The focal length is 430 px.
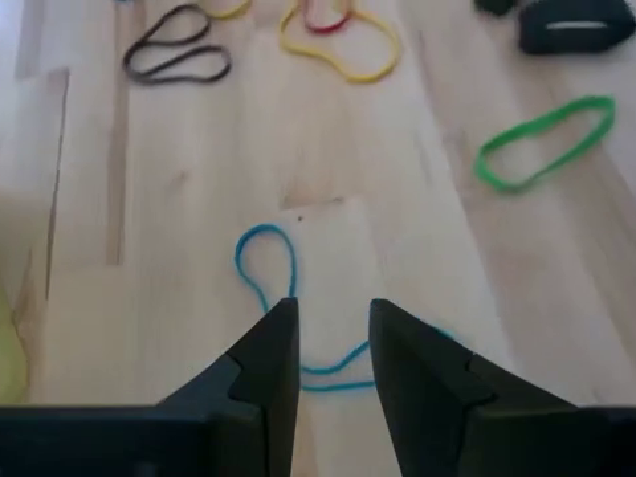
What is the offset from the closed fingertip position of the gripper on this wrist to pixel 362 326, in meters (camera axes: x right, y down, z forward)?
(0.016, 0.020, 0.088)

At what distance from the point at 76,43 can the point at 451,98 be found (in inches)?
10.15

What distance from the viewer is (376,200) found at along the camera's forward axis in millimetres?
221

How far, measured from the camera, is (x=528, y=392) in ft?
0.21

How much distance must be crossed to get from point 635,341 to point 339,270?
0.13 metres

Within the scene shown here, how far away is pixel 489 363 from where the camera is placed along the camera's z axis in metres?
0.07

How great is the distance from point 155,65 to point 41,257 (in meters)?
0.14

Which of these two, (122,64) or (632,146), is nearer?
(632,146)

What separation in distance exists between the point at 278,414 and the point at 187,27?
0.29 m

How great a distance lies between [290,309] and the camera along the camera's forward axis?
9.9cm

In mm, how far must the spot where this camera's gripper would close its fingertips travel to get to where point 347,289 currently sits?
95

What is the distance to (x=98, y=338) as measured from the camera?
21.0 cm

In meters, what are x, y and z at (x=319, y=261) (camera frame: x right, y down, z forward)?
(0.001, 0.011, 0.212)

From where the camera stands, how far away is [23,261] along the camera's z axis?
23.2cm

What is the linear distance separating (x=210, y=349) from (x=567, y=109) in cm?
21.8

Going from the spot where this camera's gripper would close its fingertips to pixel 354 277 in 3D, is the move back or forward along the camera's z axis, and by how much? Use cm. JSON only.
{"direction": "forward", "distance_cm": 9.7}

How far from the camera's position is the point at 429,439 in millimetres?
70

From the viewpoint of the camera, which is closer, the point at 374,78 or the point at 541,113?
the point at 541,113

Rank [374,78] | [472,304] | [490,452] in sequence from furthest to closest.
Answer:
[374,78] → [472,304] → [490,452]

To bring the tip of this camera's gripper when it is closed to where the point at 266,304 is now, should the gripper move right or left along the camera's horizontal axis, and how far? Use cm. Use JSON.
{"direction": "left", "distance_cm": 2.9}

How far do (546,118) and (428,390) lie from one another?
0.672ft

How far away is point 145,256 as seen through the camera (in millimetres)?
224

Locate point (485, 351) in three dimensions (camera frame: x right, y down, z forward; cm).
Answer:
(7.2, 4.9, 18.7)

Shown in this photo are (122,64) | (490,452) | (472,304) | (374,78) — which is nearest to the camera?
(490,452)

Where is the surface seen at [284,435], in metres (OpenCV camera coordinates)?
(-0.006, 0.035, 0.075)

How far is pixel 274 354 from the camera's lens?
74 mm

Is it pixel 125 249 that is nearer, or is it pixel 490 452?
pixel 490 452
